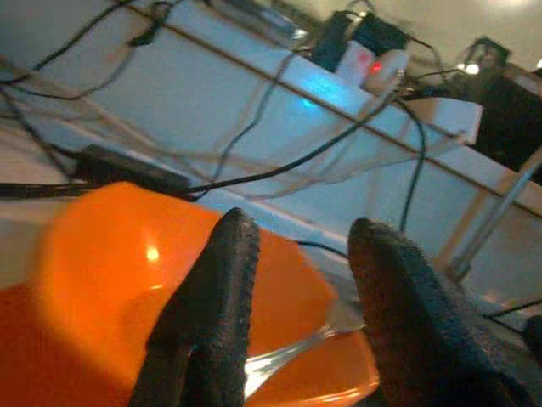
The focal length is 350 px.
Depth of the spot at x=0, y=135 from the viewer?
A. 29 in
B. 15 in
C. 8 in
B.
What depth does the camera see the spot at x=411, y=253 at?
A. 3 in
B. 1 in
A.
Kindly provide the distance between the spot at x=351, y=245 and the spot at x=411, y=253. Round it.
1 in
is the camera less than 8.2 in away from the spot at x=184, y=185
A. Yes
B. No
B.
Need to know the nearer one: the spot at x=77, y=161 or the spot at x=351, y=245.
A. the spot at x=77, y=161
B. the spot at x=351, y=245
B.
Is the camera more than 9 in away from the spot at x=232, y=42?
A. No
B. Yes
B.
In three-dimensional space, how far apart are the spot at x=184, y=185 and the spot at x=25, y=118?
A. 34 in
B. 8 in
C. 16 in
B.
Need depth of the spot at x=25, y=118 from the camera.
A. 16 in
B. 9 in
A.
